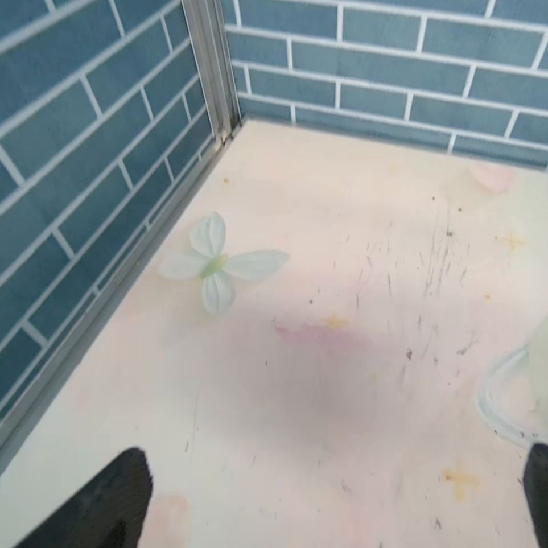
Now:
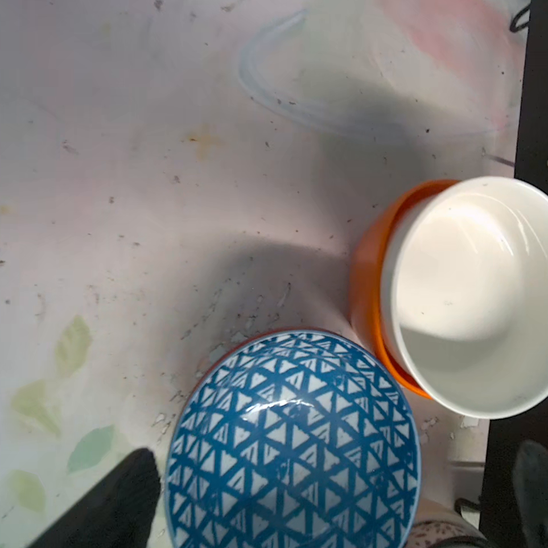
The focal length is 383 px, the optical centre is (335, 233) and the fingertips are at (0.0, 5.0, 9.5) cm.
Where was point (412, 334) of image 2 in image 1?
out of view
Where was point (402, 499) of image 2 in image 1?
out of view
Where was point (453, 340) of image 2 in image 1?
out of view
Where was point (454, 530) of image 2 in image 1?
out of view
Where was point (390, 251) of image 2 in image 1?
out of view
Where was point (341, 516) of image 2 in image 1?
out of view
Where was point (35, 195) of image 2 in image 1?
[318, 539]
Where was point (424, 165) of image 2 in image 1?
out of view
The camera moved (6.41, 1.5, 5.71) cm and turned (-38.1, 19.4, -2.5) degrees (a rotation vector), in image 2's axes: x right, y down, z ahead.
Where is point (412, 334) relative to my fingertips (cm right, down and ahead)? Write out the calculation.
In image 1: out of view, so can't triangulate
Estimated depth ≈ 22.1 cm
Right of the camera ≈ 4.5 cm
Down from the camera ≈ 5.5 cm
From the fingertips = (right, down, depth) − fingertips = (4.5, 5.5, 22.1) − (0.0, 5.0, 9.5) = (4.5, 0.5, 12.6) cm
Between the fingers? no
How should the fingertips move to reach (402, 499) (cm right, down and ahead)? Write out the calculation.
In image 1: out of view, so can't triangulate
Estimated depth ≈ 18.6 cm
Right of the camera ≈ 3.3 cm
Down from the camera ≈ 12.0 cm
From the fingertips = (right, down, depth) − fingertips = (3.3, 12.0, 18.6) − (0.0, 5.0, 9.5) = (3.3, 7.0, 9.1) cm
Between the fingers? no
